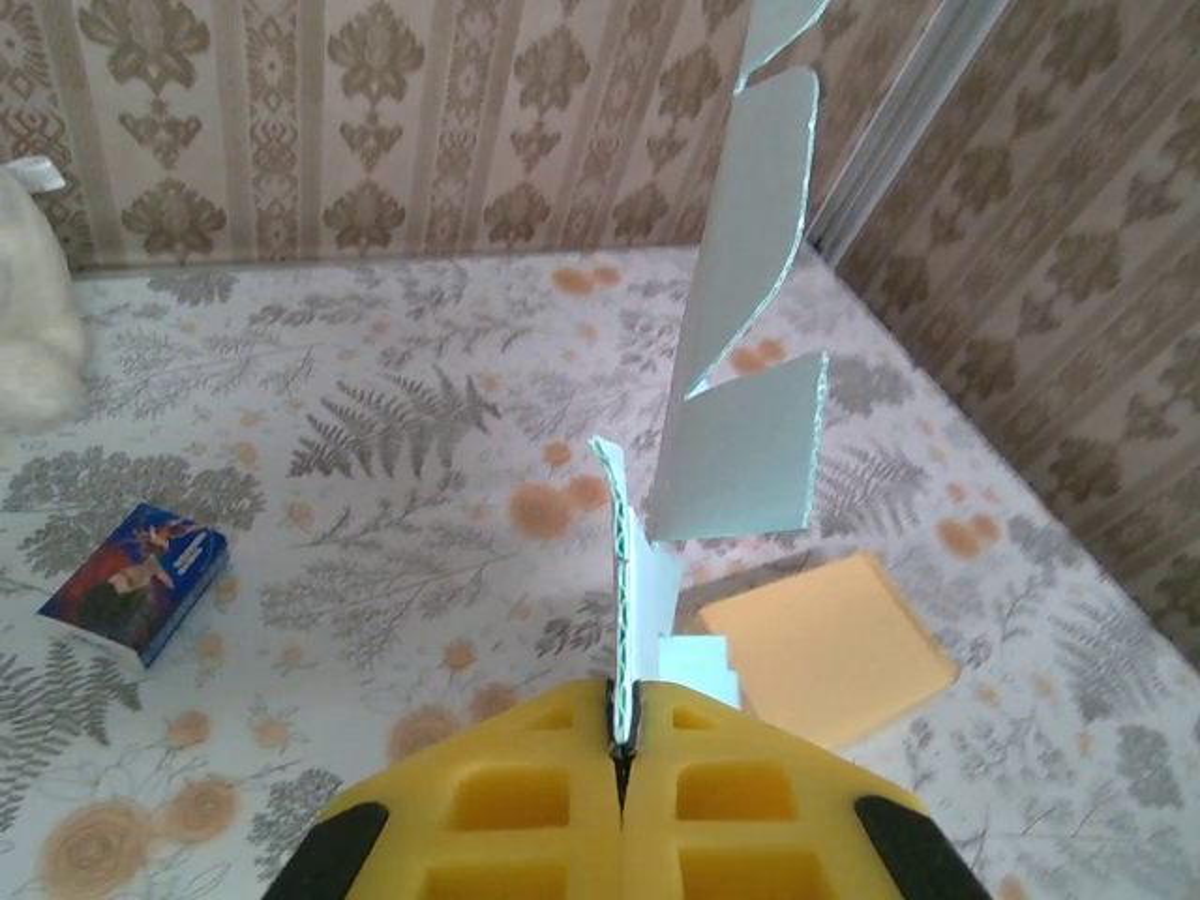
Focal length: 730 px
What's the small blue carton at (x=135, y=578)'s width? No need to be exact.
2 inches

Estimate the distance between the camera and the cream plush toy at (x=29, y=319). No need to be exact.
16 inches

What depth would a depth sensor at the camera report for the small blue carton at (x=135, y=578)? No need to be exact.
14 inches

